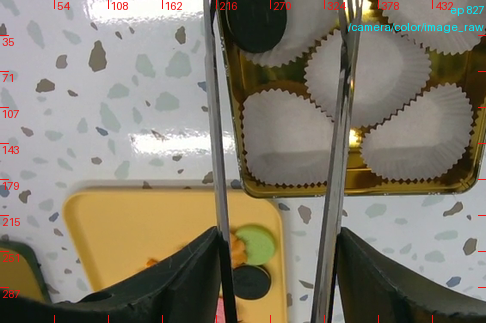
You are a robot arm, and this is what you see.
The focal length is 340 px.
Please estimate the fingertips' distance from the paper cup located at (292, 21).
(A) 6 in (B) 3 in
(A)
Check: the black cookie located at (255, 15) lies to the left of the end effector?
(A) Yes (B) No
(A)
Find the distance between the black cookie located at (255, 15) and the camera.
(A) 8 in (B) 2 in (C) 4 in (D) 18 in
(A)
